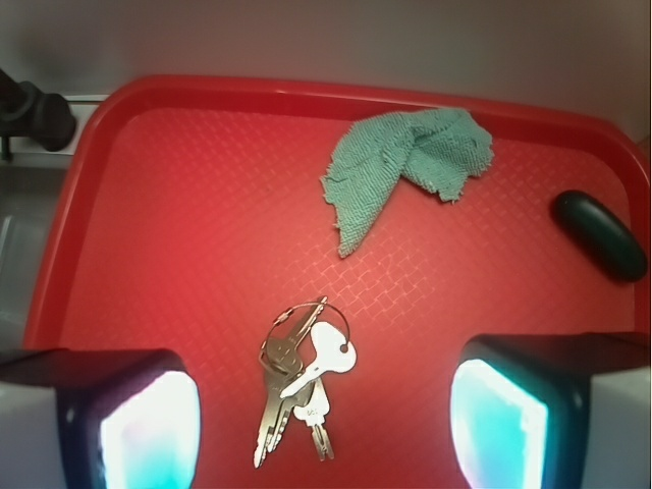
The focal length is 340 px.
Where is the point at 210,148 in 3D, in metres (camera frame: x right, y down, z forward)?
(-0.069, -0.070, 0.232)

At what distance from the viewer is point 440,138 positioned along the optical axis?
0.213m

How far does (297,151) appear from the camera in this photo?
22.8 centimetres

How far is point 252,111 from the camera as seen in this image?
0.233 meters

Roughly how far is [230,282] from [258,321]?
0.030 m

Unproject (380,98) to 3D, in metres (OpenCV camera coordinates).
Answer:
(0.046, -0.099, 0.217)

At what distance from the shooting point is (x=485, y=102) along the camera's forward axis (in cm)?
21.5

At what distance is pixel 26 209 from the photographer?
0.831ft

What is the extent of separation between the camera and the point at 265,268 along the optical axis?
21.5 cm

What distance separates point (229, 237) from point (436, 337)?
144 millimetres

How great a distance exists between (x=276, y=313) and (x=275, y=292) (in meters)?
0.013

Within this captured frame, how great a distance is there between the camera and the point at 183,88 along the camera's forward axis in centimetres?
22.6

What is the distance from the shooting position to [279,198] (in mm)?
223

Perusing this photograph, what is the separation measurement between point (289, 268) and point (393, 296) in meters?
0.067

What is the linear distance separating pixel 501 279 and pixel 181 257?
8.07 inches

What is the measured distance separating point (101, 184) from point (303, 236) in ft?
0.489

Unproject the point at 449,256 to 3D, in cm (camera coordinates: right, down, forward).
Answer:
(8.9, 0.4, 21.1)

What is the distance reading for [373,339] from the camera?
0.203 metres
